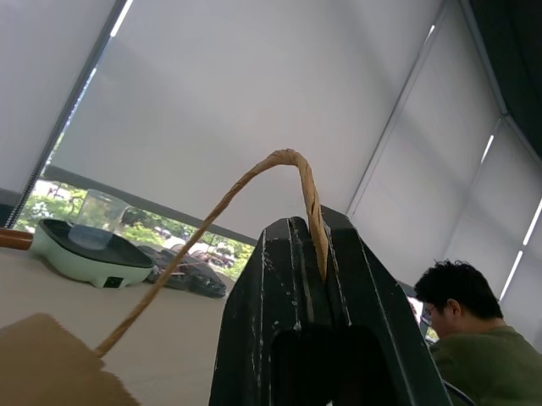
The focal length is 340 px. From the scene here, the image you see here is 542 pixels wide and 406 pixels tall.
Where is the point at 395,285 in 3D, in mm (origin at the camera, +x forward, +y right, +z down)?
(63, 24, 16)

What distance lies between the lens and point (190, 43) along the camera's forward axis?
91.1 centimetres

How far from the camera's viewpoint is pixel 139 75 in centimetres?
84.0

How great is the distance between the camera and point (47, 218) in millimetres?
575

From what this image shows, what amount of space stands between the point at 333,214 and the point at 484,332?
1.12 m

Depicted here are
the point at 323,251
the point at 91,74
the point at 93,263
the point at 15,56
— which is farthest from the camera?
the point at 91,74

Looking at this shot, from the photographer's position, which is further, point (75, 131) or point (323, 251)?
point (75, 131)

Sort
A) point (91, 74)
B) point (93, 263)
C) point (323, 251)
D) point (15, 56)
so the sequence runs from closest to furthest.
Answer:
point (323, 251) < point (93, 263) < point (15, 56) < point (91, 74)

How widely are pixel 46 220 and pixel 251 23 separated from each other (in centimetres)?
81.8

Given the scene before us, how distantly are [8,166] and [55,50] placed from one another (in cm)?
25.1

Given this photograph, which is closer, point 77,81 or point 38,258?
point 38,258

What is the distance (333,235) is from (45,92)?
31.34 inches

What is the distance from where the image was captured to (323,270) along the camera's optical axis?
2.60 inches

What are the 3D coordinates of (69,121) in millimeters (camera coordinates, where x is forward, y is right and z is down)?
(760, -468, -184)

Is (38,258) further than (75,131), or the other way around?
(75,131)

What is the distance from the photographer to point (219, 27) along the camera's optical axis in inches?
37.82

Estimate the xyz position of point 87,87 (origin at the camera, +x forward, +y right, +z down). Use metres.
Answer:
(0.768, -0.429, -0.264)

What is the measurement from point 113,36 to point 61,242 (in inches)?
20.80

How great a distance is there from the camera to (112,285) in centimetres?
53.5

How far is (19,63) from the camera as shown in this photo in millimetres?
625

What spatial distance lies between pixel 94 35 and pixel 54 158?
28.8cm

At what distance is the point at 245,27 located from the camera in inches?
40.21

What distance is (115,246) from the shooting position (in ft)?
2.09
